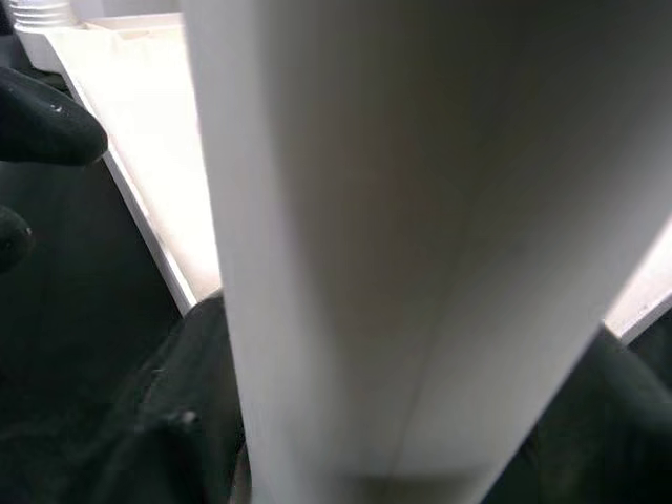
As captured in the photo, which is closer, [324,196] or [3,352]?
[324,196]

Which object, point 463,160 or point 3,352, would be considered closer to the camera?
point 463,160

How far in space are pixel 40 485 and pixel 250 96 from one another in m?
0.141

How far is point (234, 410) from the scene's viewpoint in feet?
0.207

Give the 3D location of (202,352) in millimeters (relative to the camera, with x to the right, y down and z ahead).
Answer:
(-19, 15, 61)

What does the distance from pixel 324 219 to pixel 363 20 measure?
0.020 metres

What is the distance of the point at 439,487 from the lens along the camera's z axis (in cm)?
6.2

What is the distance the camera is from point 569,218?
0.047 meters

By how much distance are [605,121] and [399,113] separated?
0.067 feet

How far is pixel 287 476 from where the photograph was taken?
6.4 centimetres

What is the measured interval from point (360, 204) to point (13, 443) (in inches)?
5.94

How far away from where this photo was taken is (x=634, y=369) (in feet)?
0.205

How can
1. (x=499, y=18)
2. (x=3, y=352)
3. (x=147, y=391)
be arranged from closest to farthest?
1. (x=499, y=18)
2. (x=147, y=391)
3. (x=3, y=352)

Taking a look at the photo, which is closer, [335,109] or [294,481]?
[335,109]

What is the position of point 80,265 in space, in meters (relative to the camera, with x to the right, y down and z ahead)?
(-0.118, 0.009, 0.194)

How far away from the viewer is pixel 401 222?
0.150 feet

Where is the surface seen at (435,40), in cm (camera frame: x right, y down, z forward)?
(0.9, -1.8, 3.7)

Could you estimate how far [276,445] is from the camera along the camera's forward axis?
0.062 m

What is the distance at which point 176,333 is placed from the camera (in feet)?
0.216

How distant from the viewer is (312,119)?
4.3cm

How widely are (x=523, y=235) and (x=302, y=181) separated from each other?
2.5 centimetres

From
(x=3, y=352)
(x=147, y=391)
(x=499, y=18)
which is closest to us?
(x=499, y=18)
